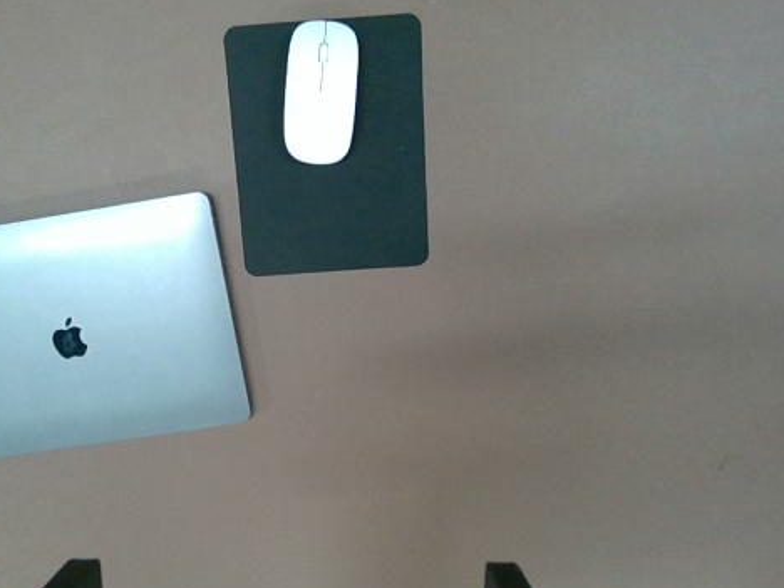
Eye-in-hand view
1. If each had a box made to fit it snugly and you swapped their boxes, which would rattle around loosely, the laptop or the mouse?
the mouse
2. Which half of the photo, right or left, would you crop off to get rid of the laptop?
left
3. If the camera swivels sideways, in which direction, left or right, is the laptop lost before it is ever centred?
right
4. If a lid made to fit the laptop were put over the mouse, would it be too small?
no
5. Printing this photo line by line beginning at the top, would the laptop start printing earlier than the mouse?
no
